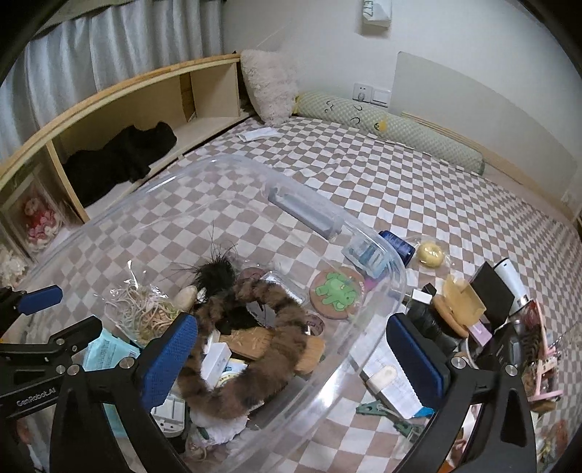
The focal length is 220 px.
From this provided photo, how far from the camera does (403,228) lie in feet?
1.52

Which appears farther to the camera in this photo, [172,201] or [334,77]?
[334,77]

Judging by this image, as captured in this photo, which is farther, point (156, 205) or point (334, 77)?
point (334, 77)

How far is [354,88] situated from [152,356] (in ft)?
3.69

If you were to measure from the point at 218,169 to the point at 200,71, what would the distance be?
80.1cm

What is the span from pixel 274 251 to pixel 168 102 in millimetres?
813

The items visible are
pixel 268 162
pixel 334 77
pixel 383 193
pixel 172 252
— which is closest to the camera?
pixel 172 252

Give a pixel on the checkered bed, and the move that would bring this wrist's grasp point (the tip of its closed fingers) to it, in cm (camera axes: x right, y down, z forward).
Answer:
(419,189), offset (37.6, -21.8, 44.8)

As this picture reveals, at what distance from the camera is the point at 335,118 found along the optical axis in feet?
2.71

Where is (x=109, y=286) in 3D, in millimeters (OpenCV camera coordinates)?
(-229, 46, 208)

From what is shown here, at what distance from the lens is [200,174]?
9.79 inches

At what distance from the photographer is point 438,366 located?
0.06m

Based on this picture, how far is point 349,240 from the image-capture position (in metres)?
0.21

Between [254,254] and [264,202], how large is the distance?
0.16 m

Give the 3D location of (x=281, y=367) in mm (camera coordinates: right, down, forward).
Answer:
(-10, 99, 170)

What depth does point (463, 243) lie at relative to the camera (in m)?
0.44

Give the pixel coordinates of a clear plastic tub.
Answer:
(371, 254)

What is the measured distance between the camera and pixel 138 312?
0.724 feet

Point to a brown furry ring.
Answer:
[254,364]

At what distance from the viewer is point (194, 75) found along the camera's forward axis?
66.9 cm
